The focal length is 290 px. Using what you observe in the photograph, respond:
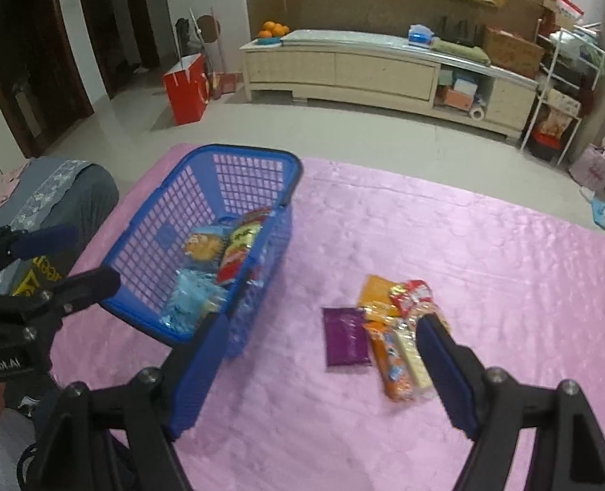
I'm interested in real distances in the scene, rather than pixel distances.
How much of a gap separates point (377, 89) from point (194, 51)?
124.4 centimetres

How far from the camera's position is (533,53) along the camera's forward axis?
822 mm

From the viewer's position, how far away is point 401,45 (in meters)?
1.084

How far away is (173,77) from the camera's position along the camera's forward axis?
122.4 cm

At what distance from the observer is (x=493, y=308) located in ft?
1.047

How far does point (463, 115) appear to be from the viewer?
4.000 ft

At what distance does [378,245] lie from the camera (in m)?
0.393

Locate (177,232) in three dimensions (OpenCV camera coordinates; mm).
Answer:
(-169, -16, 366)

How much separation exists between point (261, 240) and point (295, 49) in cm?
138.7

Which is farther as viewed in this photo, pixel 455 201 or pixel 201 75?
pixel 201 75

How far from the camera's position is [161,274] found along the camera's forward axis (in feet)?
1.134

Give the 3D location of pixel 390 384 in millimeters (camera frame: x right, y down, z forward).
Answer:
(91, 148, 271)

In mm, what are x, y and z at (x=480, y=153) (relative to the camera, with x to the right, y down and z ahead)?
(854, -444, 1149)

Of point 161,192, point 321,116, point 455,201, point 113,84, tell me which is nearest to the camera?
point 161,192

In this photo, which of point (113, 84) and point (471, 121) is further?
point (113, 84)

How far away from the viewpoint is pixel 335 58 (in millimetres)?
1214

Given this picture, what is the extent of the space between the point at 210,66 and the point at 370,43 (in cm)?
113.2

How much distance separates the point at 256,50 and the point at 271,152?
4.419 feet

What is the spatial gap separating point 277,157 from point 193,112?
1.402 m

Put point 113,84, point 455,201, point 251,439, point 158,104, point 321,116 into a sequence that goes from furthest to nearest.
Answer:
point 113,84 > point 158,104 > point 321,116 > point 455,201 > point 251,439

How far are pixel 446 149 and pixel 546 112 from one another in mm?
645

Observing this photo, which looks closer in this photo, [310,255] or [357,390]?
[357,390]

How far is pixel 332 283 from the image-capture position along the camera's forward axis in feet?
1.192
